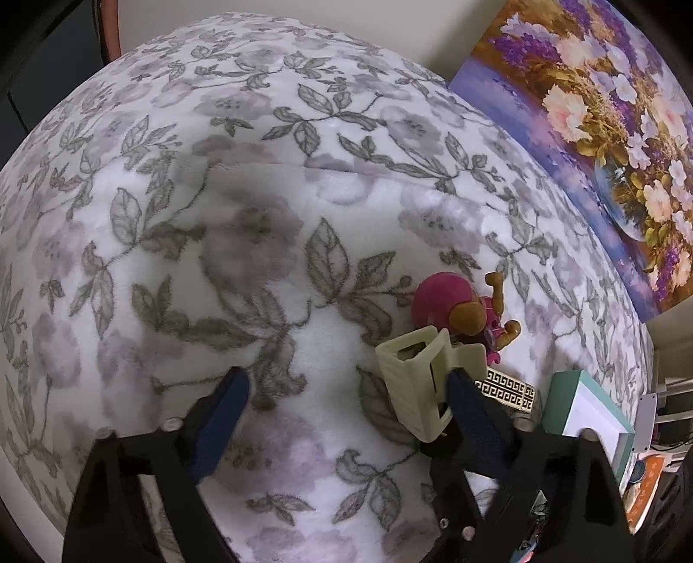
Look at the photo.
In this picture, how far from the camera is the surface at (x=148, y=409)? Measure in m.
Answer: 0.107 meters
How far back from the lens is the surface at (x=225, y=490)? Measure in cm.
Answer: 10.6 centimeters
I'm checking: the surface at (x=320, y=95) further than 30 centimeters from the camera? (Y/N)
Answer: N
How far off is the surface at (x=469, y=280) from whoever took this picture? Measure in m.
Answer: 0.176 meters
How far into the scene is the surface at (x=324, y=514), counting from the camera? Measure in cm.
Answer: 11.4 centimeters
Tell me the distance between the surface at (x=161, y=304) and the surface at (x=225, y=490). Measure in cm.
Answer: 10.9 centimeters
